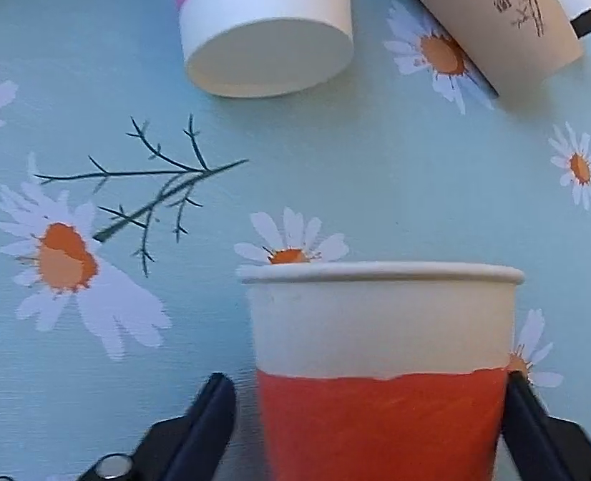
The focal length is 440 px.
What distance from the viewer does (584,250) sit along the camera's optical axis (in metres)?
0.20

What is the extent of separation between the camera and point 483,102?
0.651 feet

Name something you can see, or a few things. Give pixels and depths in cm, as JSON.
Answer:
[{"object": "orange-banded cup", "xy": [378, 447], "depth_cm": 8.0}, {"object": "worktop", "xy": [10, 89], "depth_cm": 13.1}]

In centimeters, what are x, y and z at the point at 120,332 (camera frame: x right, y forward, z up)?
(-5.5, 12.7, -2.7)

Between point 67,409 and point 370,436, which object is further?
point 67,409

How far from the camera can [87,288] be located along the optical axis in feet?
0.42

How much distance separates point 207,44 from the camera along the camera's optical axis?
0.384 feet

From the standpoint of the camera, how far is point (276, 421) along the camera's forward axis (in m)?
0.09

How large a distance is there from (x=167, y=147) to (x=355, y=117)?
7.5 cm

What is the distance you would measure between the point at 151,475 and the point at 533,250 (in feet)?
0.60

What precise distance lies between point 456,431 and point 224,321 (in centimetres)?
8.0

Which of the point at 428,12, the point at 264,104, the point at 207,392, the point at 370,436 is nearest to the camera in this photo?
the point at 370,436

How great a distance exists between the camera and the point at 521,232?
0.609 ft

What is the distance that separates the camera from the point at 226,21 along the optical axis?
0.364 feet

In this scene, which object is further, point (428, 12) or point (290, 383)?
point (428, 12)

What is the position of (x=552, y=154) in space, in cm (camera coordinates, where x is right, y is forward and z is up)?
(13.7, 20.7, 4.9)

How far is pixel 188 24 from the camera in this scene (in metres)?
0.12

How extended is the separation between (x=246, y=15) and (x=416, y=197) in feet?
0.32
